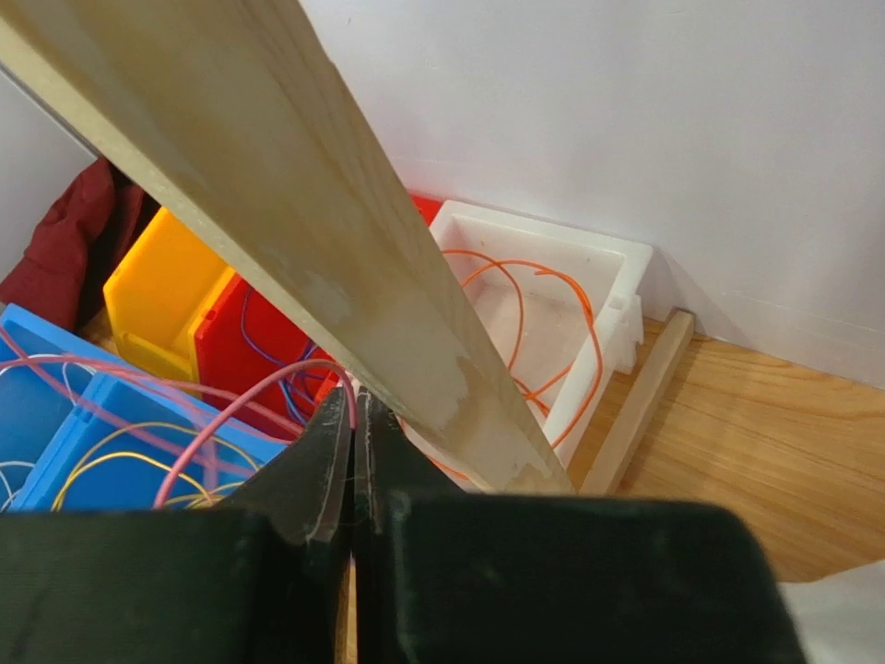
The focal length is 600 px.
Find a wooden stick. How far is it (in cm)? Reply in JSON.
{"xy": [196, 84], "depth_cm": 5.8}
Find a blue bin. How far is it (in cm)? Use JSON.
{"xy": [118, 485], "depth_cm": 37.4}
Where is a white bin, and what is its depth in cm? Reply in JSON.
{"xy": [606, 261], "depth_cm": 30.0}
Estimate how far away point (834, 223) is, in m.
0.219
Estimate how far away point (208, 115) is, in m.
0.060
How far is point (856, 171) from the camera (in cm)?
19.7
